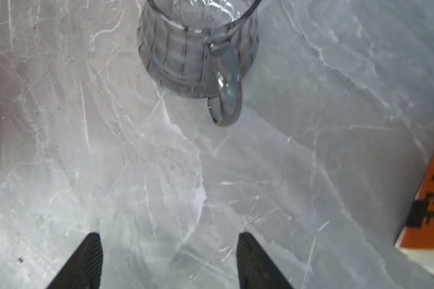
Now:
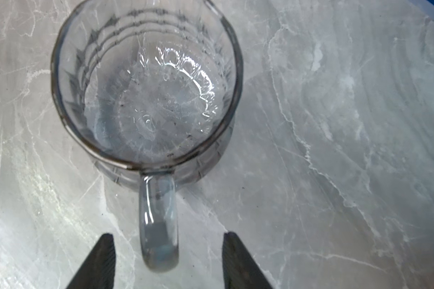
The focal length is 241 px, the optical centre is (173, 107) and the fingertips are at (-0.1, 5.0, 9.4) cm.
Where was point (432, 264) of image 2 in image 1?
out of view
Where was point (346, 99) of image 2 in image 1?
[345, 8]
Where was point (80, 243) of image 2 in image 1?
[155, 149]
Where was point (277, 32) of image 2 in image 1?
out of view
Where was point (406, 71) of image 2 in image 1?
out of view
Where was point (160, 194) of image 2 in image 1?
[224, 56]
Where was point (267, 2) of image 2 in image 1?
out of view
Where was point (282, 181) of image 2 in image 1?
[303, 78]
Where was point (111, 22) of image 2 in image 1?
out of view
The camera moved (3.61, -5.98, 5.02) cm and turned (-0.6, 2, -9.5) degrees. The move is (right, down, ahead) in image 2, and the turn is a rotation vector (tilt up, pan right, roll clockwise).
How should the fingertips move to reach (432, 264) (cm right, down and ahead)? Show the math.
Same point in image 1: out of view, so can't triangulate
Depth by eye: about 17.4 cm
Right of the camera: about 18.8 cm
Down from the camera: about 10.6 cm
Offset = (right, down, depth) - fingertips = (18.8, 10.6, 17.4) - (-0.1, 5.0, 9.4) = (18.9, 5.6, 8.0) cm
Is that point where the fingertips would close? no
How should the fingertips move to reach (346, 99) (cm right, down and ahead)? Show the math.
Same point in image 1: (345, 8)
Lens distortion: small, but non-square pixels can throw off triangulation
Depth by eye: about 19.6 cm
Right of the camera = (x - centre x) * depth / focal length = (346 - 173) * 19.6 / 241 = 14.1 cm
Down from the camera = (y - centre y) * depth / focal length = (99 - 107) * 19.6 / 241 = -0.7 cm
Offset = (right, down, depth) - fingertips = (14.1, -0.7, 19.6) - (-0.1, 5.0, 9.4) = (14.2, -5.7, 10.2) cm
Is that point where the fingertips would close? no
